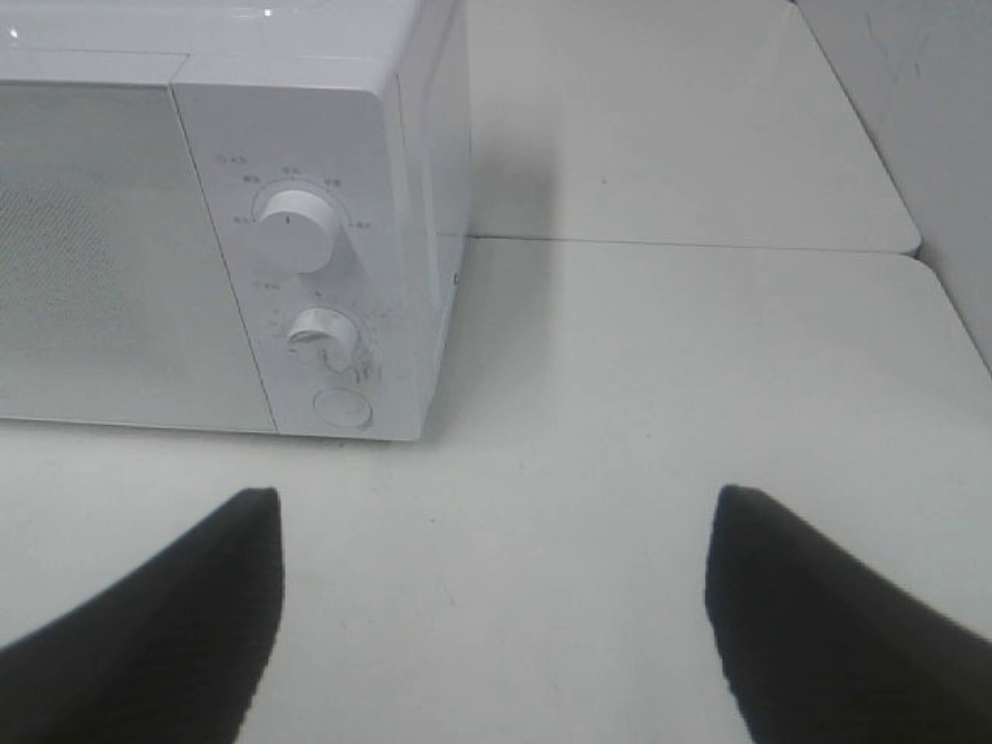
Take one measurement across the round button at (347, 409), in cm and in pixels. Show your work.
Real size ≈ 3.5 cm
Endpoints: (315, 409), (371, 409)
Size in pixels = 371 - 315 = 56 px
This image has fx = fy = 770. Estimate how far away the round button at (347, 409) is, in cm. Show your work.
Distance from the camera = focal length × real size / size in pixels = 770 × 3.5 / 56 = 48.1 cm
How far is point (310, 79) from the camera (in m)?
0.333
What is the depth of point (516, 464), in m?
0.493
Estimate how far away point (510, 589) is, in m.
0.430
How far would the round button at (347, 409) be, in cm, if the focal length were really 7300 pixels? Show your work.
Distance from the camera = focal length × real size / size in pixels = 7300 × 3.5 / 56 = 456.2 cm
